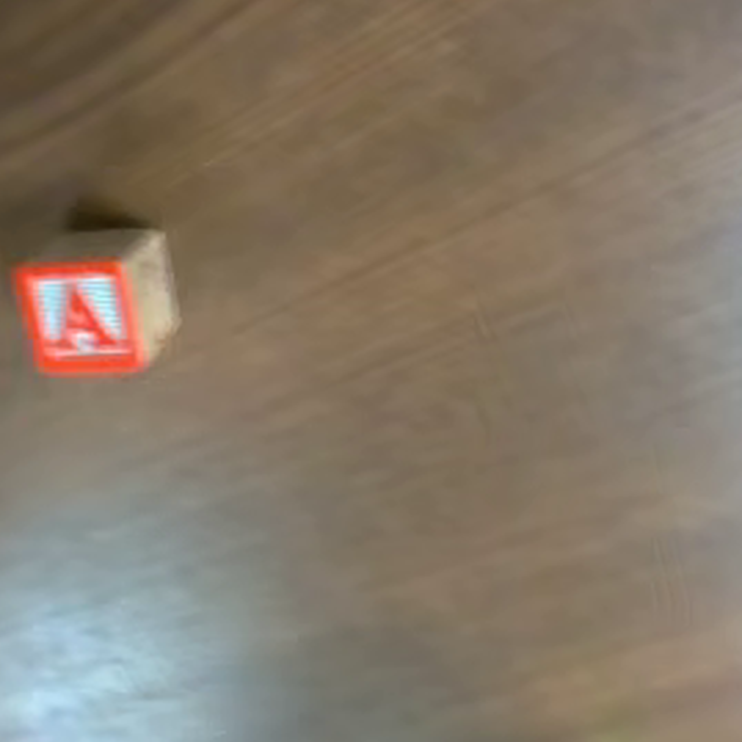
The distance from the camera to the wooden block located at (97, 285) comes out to 0.229 m.
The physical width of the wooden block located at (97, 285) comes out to 0.040 m.
